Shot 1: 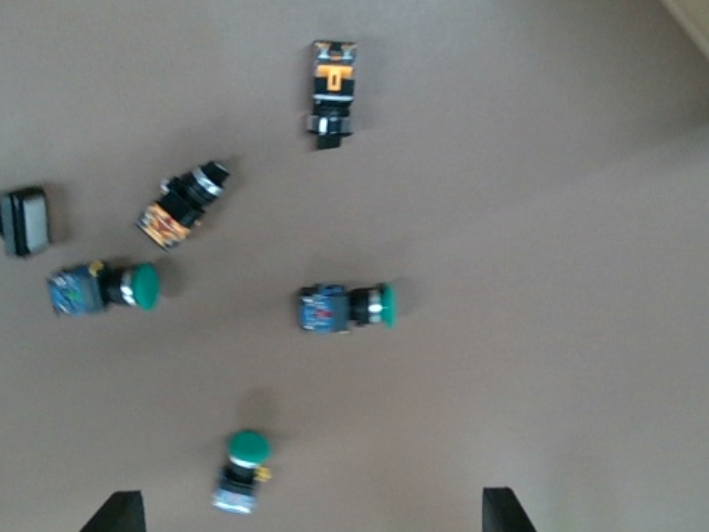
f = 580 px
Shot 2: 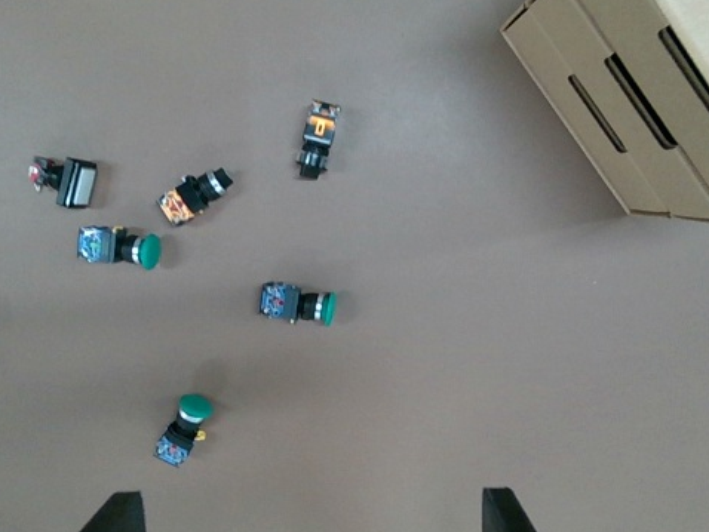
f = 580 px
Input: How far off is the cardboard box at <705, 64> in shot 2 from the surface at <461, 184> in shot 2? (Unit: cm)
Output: 28.1cm
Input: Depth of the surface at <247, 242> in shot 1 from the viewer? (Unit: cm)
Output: 47.9cm
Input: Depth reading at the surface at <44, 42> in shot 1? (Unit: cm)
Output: 41.7cm
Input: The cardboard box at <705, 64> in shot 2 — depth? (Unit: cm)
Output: 36.4cm
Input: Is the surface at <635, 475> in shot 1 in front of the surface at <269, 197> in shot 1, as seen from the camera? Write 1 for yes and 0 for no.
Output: 0
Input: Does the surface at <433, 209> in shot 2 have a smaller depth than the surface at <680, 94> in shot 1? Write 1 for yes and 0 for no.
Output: 0
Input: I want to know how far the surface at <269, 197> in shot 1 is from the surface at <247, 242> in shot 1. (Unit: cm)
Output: 4.2cm
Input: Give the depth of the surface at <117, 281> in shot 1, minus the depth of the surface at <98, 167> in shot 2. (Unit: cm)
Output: -15.6cm
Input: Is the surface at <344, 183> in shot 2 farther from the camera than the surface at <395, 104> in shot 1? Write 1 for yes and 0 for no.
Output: 1
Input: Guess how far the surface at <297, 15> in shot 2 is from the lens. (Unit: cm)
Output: 59.5cm
